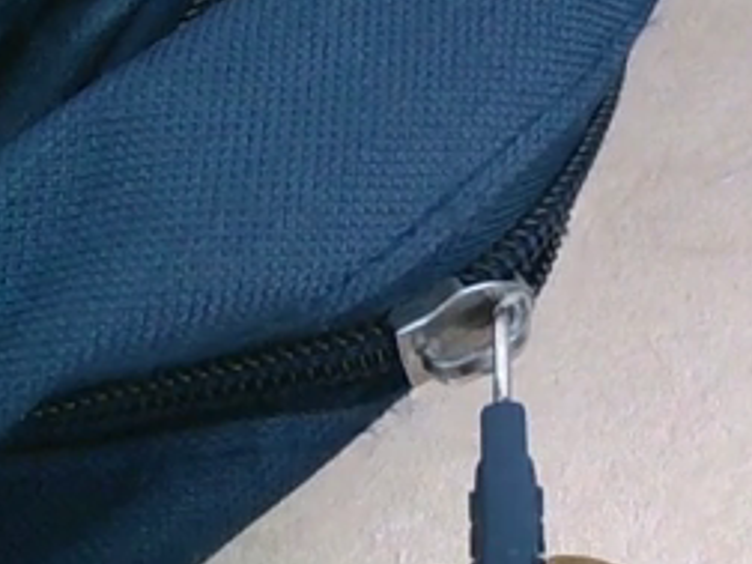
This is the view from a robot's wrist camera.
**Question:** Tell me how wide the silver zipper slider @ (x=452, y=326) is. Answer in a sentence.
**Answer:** I'd say 0.5 inches.

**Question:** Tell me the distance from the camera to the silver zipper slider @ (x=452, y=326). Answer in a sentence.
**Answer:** It's 4.3 inches away.

